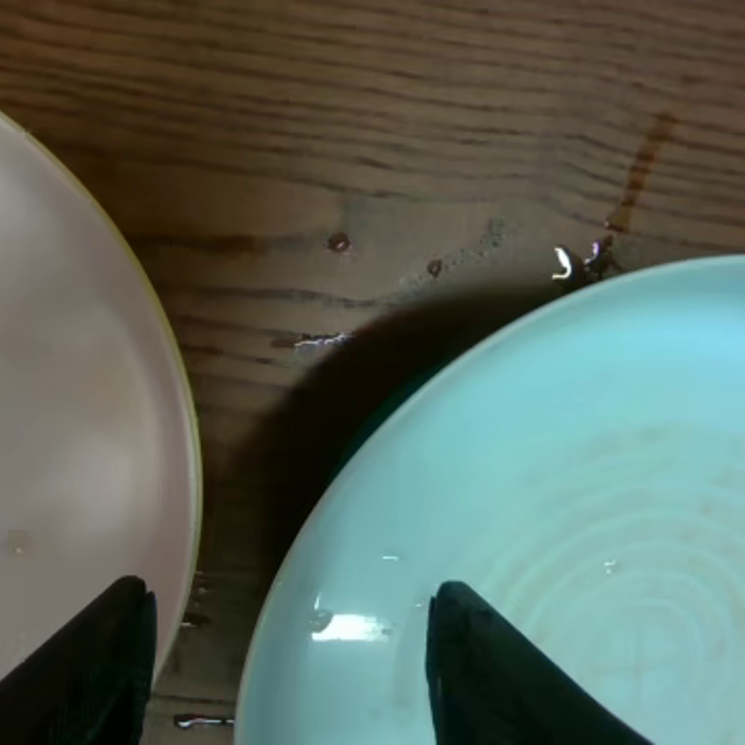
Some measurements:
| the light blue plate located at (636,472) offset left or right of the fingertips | 8.2 centimeters to the right |
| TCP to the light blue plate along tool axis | 6.2 centimeters |
